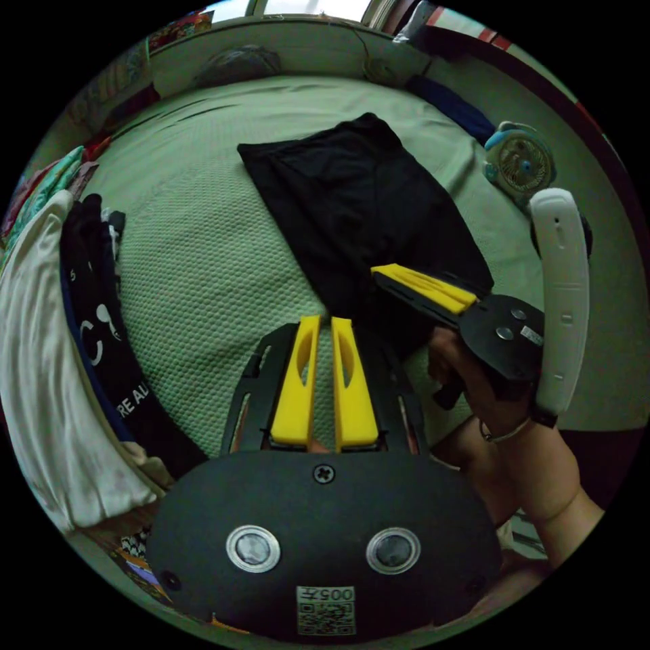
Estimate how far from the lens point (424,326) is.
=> Roughly 10.5 inches.
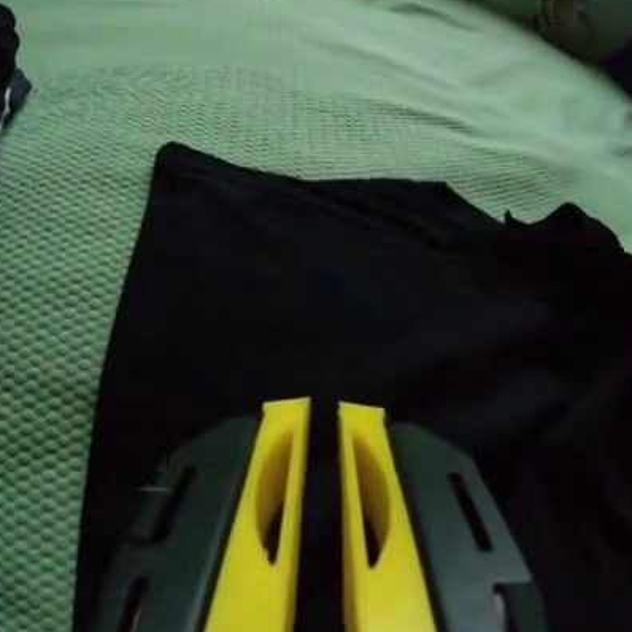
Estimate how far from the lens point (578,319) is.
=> Roughly 16.0 inches.
